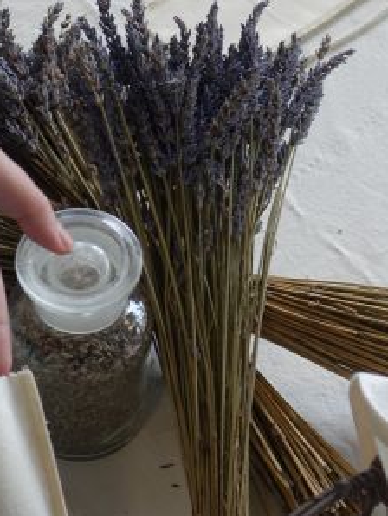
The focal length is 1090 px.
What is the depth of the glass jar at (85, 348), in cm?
84.5
